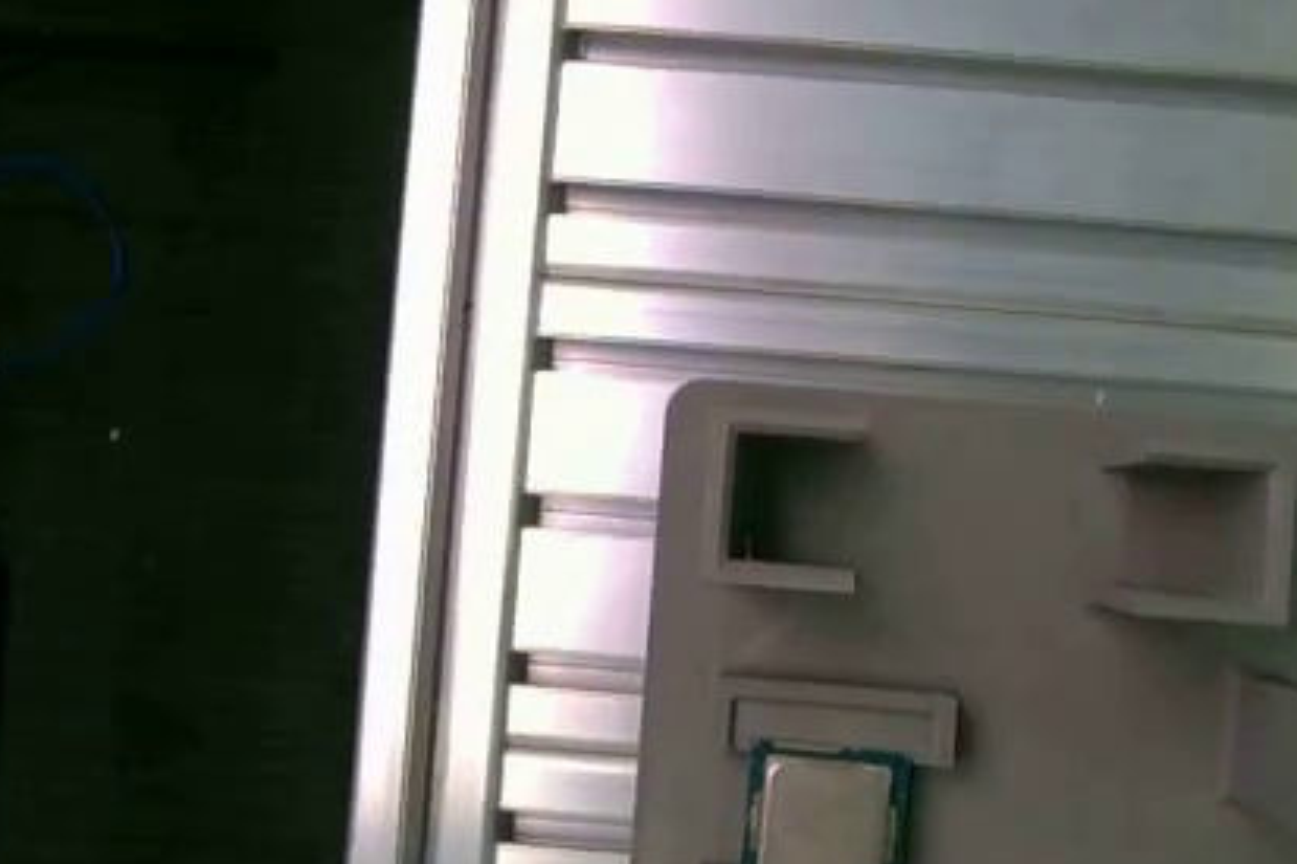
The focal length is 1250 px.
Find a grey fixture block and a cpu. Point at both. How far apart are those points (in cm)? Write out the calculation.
Grey fixture block: at (1081, 733), depth ≈ 30.5 cm
Cpu: at (824, 827), depth ≈ 29.1 cm
Gap across the image ≈ 6.7 cm
Depth gap = 30.5 - 29.1 = 1.4 cm
Total distance = √(gap across the image² + depth gap²) = √(6.7² + 1.4²) = 6.8 cm
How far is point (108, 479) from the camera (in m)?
1.175
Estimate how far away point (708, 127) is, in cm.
31.7
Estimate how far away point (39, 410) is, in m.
1.179
